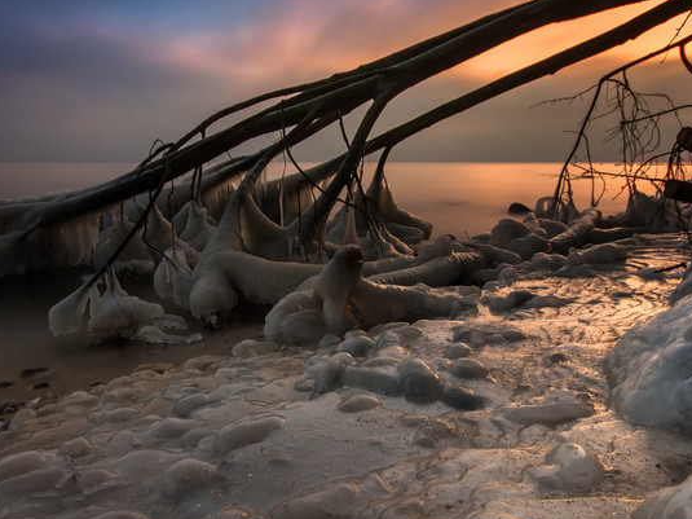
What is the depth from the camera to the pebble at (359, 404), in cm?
166.1
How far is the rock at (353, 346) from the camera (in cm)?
226.2
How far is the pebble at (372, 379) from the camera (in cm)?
183.7
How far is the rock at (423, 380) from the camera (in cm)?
171.9
